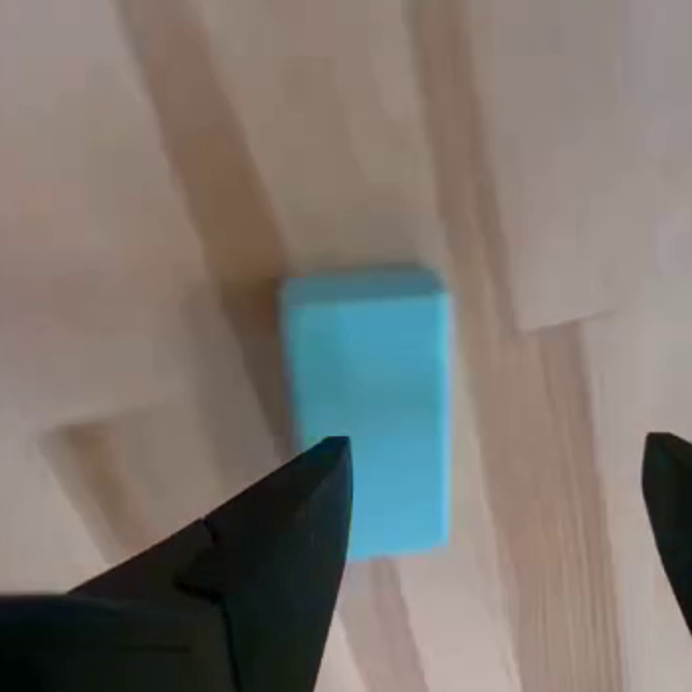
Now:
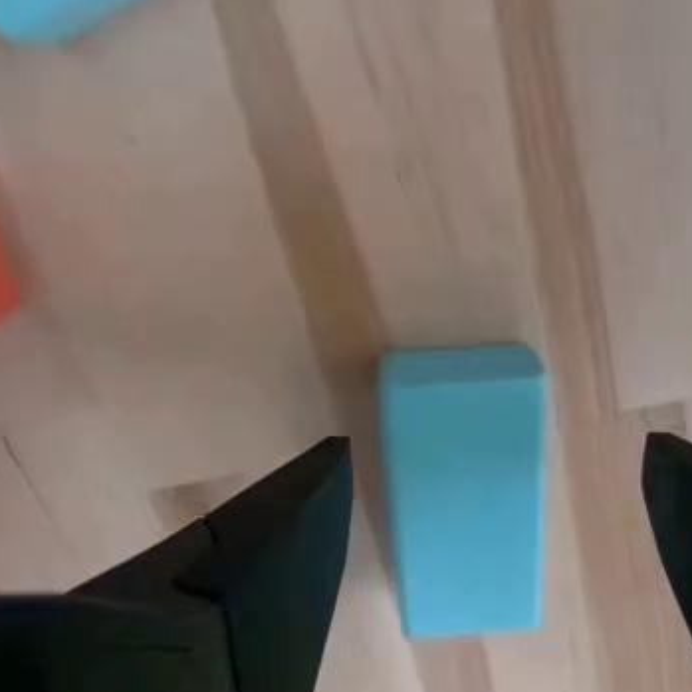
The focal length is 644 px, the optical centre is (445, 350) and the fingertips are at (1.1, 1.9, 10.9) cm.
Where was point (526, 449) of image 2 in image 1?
[429, 369]
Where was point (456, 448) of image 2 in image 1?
[361, 368]
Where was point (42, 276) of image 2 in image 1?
out of view
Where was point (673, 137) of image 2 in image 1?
[565, 58]
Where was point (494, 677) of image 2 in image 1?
[404, 592]
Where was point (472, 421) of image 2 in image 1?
[376, 340]
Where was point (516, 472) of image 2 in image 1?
[422, 397]
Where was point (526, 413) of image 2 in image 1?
[428, 331]
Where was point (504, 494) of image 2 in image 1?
[412, 420]
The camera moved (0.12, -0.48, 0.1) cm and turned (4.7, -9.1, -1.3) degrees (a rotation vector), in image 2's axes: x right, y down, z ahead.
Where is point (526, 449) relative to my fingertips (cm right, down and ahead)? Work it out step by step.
In image 1: (429, 369)
Lens distortion: small
With the camera's turn undone = (429, 369) rotated by (-4.7, 9.1, 1.3) degrees = (531, 423)
Shift in y = 423 - 449 = -26 px
Pixels from centre = 423 - 350 = 73 px
Depth = (focal length · move down - pixels from centre · move ahead) / shift = (644 · (-0.48) - 73 · 0.1) / (-26) = (-309.12 - 7.3) / (-26) = -316.42 / (-26) = 12.2 cm
Right of the camera = (x - centre x) · depth / focal length = (526 - 445) · 12.2 / 644 = 1.5 cm
Down from the camera = (y - centre y) · depth / focal length = (449 - 350) · 12.2 / 644 = 1.9 cm
Offset = (right, down, depth) - fingertips = (1.5, 1.9, 12.2) - (1.1, 1.9, 10.9) = (0.4, 0.0, 1.3) cm
Between the fingers? maybe
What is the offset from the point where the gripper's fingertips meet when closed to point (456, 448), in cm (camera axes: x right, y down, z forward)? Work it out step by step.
In image 1: (361, 368)
Lens distortion: small
With the camera's turn undone = (361, 368) rotated by (-4.7, 9.1, 1.3) degrees = (463, 420)
Shift in y = 420 - 448 = -28 px
Pixels from centre = 420 - 350 = 70 px
Depth = (focal length · move down - pixels from centre · move ahead) / shift = (644 · (-0.48) - 70 · 0.1) / (-28) = (-309.12 - 7) / (-28) = -316.12 / (-28) = 11.3 cm
Right of the camera = (x - centre x) · depth / focal length = (456 - 445) · 11.3 / 644 = 0.2 cm
Down from the camera = (y - centre y) · depth / focal length = (448 - 350) · 11.3 / 644 = 1.7 cm
Offset = (right, down, depth) - fingertips = (0.2, 1.7, 11.3) - (1.1, 1.9, 10.9) = (-0.9, -0.2, 0.4) cm
Between the fingers? yes
